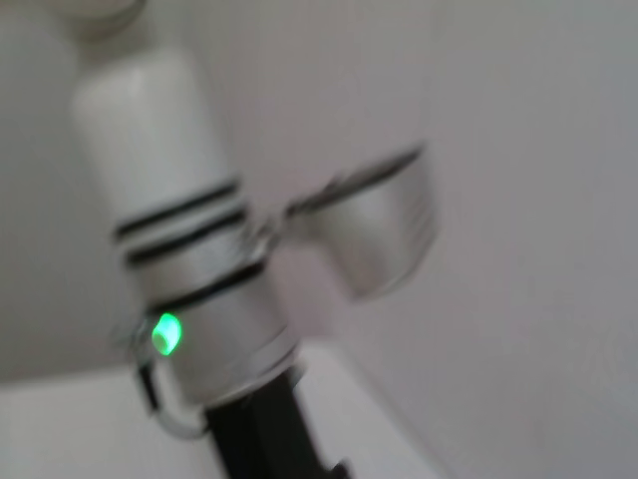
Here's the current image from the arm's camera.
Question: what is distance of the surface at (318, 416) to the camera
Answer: 25.8 in

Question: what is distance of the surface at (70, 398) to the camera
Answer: 25.2 in

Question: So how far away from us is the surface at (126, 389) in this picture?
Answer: 26.0 in

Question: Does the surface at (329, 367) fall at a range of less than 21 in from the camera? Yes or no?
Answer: no

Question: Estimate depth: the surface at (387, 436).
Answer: 25.0 in

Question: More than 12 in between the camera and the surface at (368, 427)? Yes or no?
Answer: yes

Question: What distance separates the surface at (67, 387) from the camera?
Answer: 25.8 in

